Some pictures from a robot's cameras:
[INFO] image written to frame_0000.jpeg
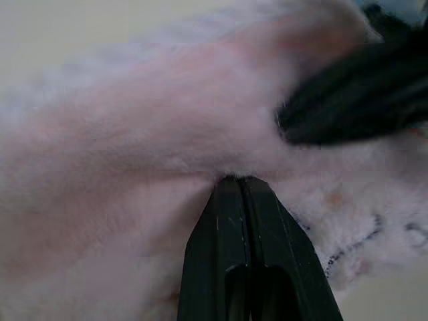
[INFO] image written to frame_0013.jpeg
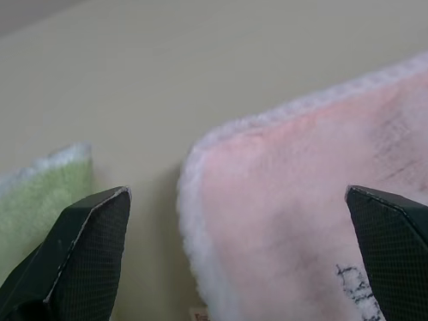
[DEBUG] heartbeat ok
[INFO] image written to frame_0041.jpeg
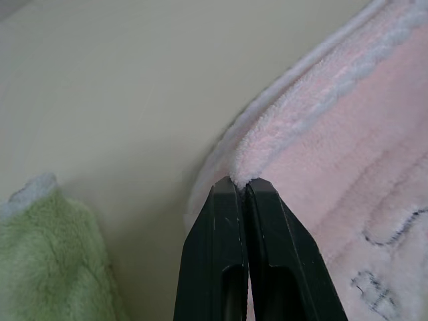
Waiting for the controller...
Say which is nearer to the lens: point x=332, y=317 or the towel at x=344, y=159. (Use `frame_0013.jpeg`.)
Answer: point x=332, y=317
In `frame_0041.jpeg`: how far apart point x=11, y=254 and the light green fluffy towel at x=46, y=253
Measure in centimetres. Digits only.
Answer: 1.3
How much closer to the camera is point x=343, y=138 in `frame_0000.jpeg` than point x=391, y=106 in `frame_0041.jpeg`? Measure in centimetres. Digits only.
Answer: 5.1
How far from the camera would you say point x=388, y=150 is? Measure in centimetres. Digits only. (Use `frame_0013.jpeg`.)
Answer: 16.2
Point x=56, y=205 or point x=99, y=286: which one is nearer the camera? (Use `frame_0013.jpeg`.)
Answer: point x=99, y=286
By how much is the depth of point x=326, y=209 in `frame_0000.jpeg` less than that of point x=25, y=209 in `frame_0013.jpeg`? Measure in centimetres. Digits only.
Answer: 4.6
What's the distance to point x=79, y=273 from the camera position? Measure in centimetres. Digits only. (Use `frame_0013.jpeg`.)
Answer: 6.5
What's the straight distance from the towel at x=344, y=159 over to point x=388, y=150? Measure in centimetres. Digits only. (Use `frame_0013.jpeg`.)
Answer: 2.1
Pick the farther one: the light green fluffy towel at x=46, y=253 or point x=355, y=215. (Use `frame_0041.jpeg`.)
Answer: point x=355, y=215
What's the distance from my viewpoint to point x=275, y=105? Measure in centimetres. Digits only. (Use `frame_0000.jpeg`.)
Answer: 9.4
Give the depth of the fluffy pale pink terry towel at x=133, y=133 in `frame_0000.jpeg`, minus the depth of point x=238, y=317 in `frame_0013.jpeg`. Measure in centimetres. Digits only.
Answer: -4.9
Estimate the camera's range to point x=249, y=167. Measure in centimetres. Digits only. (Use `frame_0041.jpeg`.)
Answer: 9.2
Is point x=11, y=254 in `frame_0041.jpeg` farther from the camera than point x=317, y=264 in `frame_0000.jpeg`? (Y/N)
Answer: Y
